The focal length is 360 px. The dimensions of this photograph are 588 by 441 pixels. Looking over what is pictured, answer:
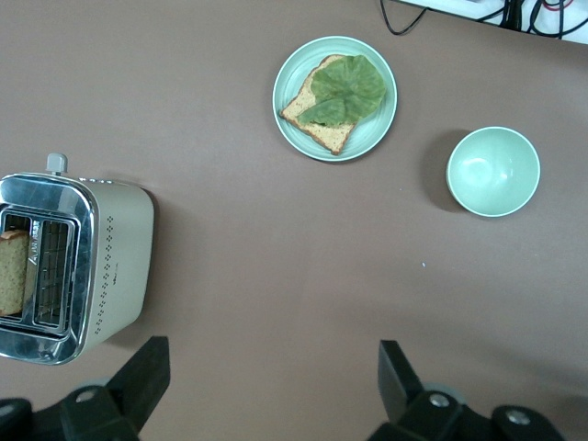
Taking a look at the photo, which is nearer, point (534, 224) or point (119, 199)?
point (119, 199)

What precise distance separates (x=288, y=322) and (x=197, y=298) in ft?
0.549

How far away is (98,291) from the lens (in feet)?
1.586

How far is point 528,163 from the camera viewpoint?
538 millimetres

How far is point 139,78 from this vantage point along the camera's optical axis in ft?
2.022

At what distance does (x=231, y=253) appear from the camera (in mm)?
624

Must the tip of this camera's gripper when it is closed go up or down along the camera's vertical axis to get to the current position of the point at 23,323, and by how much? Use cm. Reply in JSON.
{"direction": "down", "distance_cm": 7.2}

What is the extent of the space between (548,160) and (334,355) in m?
0.481

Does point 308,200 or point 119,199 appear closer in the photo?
point 119,199

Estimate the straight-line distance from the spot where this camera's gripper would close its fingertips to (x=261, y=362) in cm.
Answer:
50.5

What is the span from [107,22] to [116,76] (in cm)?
9.4

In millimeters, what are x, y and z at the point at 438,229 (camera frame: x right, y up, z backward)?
(238, -8, -596)

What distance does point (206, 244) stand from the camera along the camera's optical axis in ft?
2.054

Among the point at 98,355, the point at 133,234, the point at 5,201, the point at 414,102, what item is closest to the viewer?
the point at 5,201

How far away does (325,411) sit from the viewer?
629mm

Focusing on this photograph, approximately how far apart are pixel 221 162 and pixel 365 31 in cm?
32.3

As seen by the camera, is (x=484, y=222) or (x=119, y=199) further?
(x=484, y=222)

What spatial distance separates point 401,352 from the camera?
136 mm

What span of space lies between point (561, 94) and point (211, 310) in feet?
2.250

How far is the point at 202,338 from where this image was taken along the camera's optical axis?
63.7 centimetres

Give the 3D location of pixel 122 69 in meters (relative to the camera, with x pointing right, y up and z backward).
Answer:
(-0.305, 0.271, -0.618)

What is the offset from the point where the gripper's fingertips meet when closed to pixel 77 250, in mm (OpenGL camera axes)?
(-274, 29, -294)

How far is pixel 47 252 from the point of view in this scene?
1.539 ft

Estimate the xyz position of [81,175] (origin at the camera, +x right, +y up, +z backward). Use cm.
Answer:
(-38.7, 8.7, -63.4)

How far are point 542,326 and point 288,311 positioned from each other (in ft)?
1.404

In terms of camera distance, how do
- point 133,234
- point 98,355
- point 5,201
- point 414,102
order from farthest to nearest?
point 98,355, point 414,102, point 133,234, point 5,201

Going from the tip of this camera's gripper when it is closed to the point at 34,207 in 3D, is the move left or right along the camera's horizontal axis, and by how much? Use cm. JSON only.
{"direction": "left", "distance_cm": 32.9}
